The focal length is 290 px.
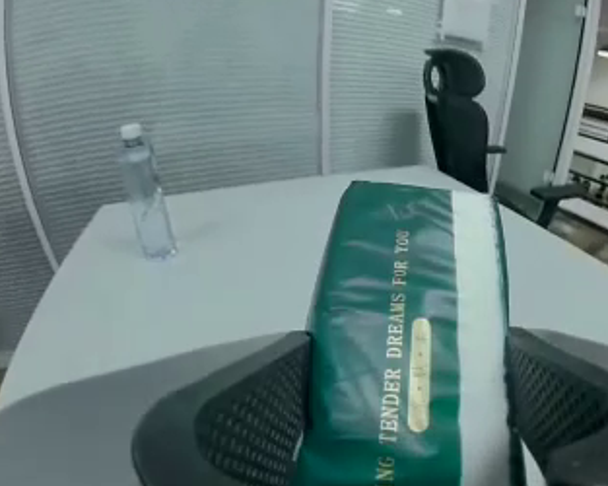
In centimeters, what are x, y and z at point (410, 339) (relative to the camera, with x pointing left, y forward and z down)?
(-3.0, 8.3, 3.0)

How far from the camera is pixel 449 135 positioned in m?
0.892

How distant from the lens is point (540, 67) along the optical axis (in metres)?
1.372

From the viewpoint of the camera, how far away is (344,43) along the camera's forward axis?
3.031ft

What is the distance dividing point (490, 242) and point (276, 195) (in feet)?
2.337

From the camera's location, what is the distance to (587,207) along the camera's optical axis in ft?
5.981

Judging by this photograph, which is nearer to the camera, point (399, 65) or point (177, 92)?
point (177, 92)

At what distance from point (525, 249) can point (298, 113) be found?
2.861ft

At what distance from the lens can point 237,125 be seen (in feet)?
3.263

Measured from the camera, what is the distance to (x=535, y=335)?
0.217 feet

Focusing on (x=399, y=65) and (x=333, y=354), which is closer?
(x=333, y=354)

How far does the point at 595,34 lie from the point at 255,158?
2.505m

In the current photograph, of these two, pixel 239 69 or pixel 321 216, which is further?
pixel 239 69

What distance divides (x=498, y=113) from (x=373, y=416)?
1.731 meters

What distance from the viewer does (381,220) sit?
0.104 m

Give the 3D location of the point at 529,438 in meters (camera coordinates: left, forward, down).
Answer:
(-0.060, 0.064, 0.062)

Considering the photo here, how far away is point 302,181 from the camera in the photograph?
84.7 centimetres

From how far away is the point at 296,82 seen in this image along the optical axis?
0.962 metres

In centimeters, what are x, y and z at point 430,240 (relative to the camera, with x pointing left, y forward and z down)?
(-4.3, 9.4, 0.0)

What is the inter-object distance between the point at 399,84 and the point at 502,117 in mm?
744

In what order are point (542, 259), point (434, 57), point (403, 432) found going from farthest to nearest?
point (434, 57), point (542, 259), point (403, 432)

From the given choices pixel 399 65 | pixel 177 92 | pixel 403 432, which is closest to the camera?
pixel 403 432

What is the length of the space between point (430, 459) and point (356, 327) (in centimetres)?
4.3
